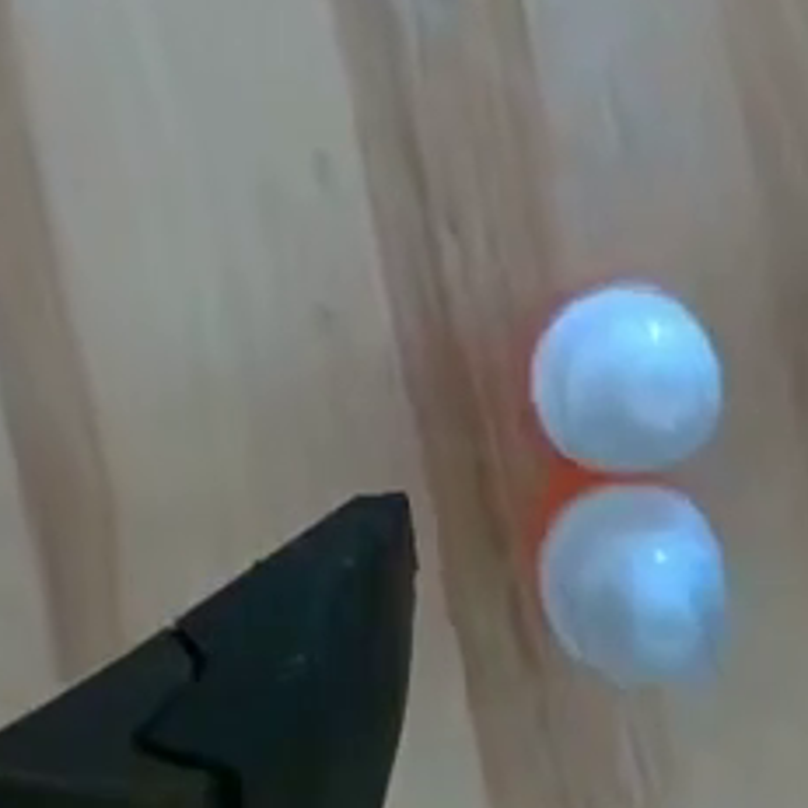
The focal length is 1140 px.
(1) Drag the orange bottle @ (624, 386) horizontally toward the nearest side edge of the frame. Which of its sides is at the back, right or left?
Solution: left
(2) With the camera turning rightward, would whatever is at the centre of the current view leave the shot earlier or later than the orange bottle @ (624, 386)?
Solution: earlier
